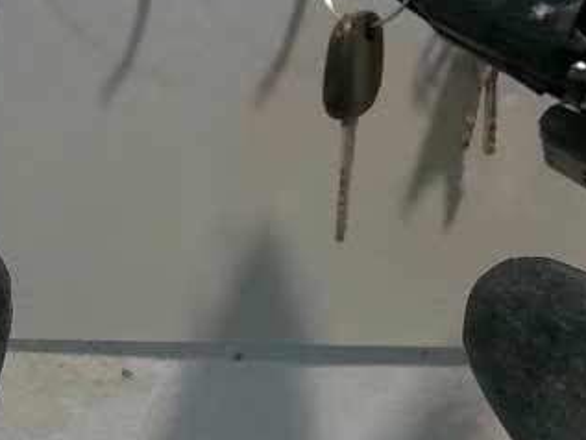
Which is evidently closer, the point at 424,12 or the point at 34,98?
the point at 424,12

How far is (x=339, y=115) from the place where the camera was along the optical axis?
9.80 inches

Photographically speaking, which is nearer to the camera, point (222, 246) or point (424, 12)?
point (424, 12)

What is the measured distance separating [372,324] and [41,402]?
0.158 m

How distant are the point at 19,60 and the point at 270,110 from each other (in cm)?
10.4

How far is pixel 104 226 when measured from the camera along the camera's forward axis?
1.036 ft

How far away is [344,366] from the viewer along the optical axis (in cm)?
34.5

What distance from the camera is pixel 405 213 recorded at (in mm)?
321

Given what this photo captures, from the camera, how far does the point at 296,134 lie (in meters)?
0.309

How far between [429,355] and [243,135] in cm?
13.0

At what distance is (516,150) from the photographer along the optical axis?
316 mm

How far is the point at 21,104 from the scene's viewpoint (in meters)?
0.297

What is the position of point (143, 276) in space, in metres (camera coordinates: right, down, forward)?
(-0.066, 0.025, 0.324)

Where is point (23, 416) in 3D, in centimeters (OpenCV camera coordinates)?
(-12.9, 9.4, 34.3)

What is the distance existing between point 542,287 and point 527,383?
1.2 cm

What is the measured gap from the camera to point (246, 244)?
322 millimetres
